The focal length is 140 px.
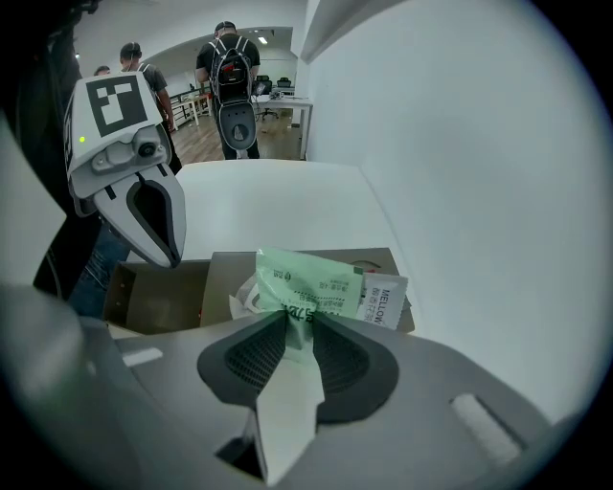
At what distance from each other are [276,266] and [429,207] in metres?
0.28

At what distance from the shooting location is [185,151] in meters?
2.06

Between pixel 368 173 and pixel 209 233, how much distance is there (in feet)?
1.50

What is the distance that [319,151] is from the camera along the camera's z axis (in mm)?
1071

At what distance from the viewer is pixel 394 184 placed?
0.30m

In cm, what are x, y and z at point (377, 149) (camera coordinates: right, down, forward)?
(20.8, -26.0, 34.1)

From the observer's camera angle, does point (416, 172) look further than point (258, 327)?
Yes

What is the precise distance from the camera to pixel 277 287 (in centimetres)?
11.0

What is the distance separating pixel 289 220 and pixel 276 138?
9.390 feet

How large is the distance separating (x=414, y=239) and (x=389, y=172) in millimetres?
179

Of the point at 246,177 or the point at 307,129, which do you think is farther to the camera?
the point at 307,129

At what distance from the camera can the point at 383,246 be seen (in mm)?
278

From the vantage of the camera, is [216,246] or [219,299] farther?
[216,246]

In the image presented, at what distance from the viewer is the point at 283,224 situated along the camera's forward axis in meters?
0.28

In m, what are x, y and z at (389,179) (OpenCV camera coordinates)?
(0.211, -0.154, 0.311)

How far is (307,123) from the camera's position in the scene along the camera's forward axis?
5.000 feet

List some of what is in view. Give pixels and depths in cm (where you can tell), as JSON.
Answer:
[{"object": "green packet", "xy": [308, 278], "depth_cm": 11.1}, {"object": "brown board", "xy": [158, 292]}]

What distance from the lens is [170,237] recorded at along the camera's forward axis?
0.12m
